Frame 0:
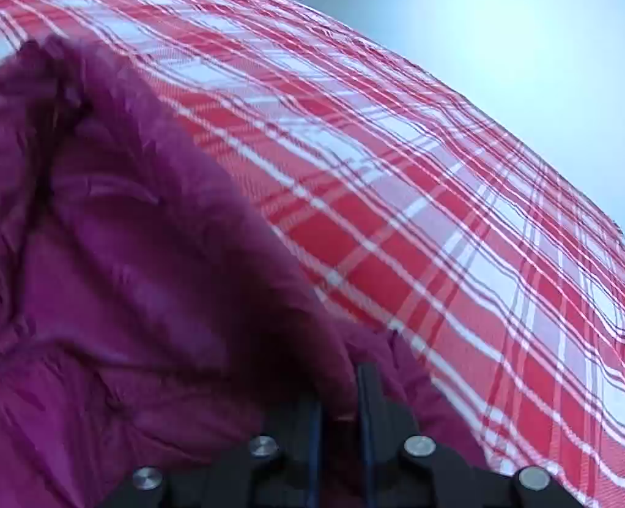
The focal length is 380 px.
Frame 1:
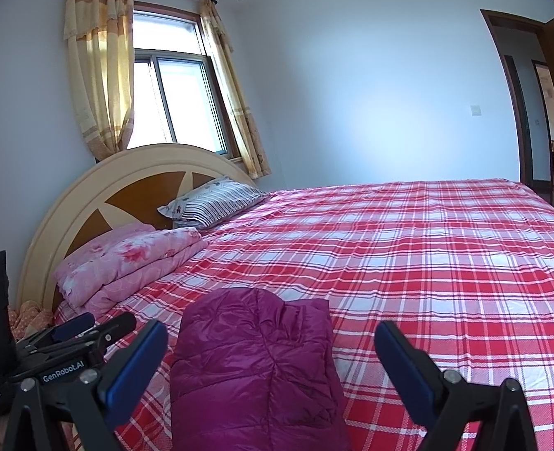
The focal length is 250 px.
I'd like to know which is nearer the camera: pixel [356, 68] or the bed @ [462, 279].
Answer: the bed @ [462, 279]
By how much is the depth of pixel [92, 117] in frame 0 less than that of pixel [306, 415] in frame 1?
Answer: 0.066 meters
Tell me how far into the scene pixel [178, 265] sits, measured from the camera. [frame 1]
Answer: 0.851 meters
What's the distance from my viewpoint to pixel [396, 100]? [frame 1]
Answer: 1.857 meters
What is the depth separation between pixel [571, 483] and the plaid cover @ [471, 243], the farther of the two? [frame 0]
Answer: 0.135 meters
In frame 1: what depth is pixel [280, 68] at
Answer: 2.186 meters
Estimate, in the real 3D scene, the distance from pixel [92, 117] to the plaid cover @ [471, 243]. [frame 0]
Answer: 0.271 meters
